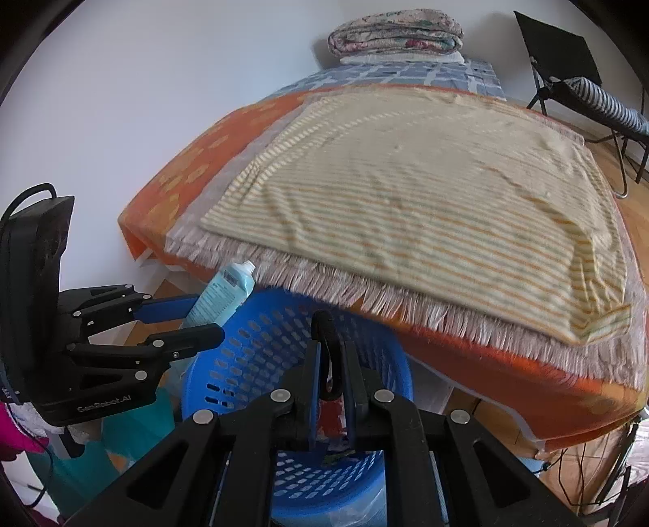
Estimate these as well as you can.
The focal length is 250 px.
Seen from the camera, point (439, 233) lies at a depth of 8 inches.
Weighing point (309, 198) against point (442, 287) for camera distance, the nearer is point (442, 287).
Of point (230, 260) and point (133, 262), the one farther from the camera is point (133, 262).
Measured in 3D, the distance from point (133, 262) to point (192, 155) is 17 inches.
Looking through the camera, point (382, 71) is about 30 inches away.
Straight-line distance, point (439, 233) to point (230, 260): 8 inches.
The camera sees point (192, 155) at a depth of 23 inches.
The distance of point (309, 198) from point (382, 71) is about 38 inches.
